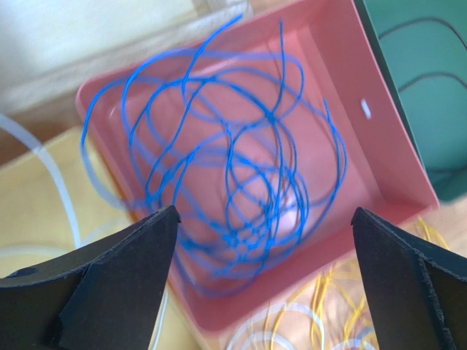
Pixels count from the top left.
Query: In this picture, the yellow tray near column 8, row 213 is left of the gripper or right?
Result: left
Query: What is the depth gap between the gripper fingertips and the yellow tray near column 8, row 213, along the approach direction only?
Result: 4.3cm
